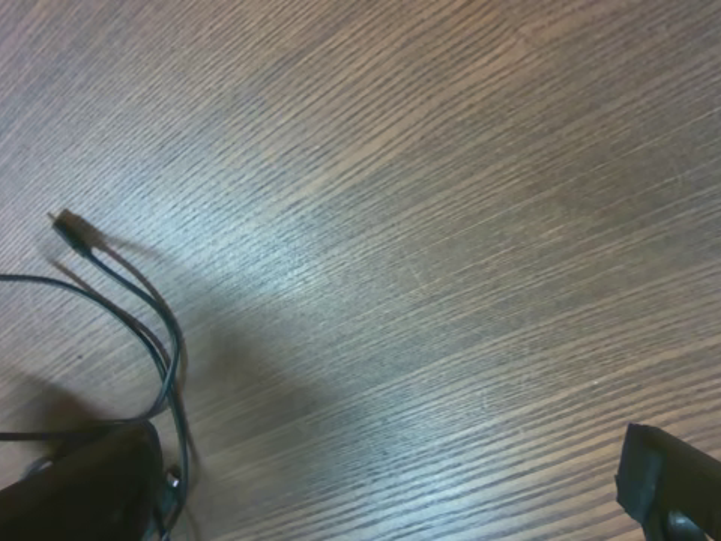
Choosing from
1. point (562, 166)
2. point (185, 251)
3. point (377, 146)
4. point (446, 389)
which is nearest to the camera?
point (562, 166)

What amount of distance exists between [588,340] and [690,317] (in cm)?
3.7

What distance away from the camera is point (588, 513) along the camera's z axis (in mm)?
209

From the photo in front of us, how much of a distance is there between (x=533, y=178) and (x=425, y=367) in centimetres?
9.3

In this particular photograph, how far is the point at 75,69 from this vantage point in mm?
228

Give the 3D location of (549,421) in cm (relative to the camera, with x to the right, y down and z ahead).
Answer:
(8.1, 6.5, 20.3)

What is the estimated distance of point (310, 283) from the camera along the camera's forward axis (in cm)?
22.1

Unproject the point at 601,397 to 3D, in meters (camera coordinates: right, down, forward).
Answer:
(0.099, 0.052, 0.192)

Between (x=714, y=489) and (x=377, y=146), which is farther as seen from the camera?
(x=377, y=146)

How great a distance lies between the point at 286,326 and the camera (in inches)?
9.10

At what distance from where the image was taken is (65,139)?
241 millimetres

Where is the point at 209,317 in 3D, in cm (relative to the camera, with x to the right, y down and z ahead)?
(-7.3, 2.3, 24.4)

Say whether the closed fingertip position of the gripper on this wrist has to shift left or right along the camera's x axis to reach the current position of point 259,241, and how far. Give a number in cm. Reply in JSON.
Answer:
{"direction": "left", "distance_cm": 5.2}

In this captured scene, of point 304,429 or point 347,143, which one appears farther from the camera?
point 304,429

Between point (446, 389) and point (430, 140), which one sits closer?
point (430, 140)

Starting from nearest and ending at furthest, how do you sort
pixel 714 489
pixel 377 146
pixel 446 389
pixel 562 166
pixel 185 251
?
pixel 714 489 < pixel 562 166 < pixel 377 146 < pixel 446 389 < pixel 185 251

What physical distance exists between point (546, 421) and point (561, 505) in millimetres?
43

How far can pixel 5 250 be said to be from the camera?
27.4 cm

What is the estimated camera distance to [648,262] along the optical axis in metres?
0.172

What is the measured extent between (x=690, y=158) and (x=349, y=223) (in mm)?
129

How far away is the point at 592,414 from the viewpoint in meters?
0.195

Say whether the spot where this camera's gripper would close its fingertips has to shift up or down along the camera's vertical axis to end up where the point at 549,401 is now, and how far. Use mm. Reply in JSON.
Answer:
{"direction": "down", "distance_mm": 21}

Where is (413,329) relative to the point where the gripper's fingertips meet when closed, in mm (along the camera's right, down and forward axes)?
(16, -9, 116)

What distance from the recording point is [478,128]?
0.179 m

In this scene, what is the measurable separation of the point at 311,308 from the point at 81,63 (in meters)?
0.150

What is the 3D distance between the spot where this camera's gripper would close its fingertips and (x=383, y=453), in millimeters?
149

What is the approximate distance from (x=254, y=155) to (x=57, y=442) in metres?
0.227
